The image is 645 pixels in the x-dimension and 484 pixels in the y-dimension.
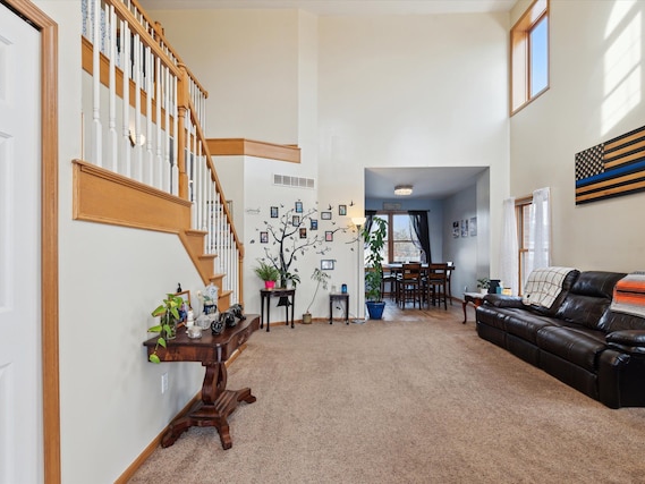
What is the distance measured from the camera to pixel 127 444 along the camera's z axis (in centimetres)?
184

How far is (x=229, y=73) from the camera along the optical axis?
6240 mm

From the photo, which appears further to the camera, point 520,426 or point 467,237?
point 467,237

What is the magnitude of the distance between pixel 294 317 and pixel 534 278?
3542mm

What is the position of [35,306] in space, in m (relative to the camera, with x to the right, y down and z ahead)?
(-1.05, 0.24, 1.31)

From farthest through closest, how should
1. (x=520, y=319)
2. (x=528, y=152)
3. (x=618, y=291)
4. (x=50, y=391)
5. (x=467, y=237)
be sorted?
(x=467, y=237)
(x=528, y=152)
(x=520, y=319)
(x=618, y=291)
(x=50, y=391)

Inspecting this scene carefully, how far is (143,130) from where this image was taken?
4.05 meters

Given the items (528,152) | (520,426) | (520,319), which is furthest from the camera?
(528,152)

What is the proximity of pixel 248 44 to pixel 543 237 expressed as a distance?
5620mm

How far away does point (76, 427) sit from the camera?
1.47m

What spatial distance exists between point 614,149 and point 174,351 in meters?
4.68

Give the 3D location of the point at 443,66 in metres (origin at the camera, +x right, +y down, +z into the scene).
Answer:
(2.11, -3.06, 6.30)

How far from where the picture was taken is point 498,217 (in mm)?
6244

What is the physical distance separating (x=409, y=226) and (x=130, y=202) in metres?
8.84

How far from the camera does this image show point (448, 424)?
2.45 metres

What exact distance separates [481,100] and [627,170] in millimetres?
3096

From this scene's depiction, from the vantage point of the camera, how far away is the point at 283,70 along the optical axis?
20.3ft

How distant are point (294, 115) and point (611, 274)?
194 inches

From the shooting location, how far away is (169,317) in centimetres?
214

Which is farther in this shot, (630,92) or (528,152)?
(528,152)

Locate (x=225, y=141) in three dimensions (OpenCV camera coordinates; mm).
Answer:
(-1502, -1553, 5546)

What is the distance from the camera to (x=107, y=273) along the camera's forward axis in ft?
5.49

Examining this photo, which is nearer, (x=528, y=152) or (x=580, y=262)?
(x=580, y=262)
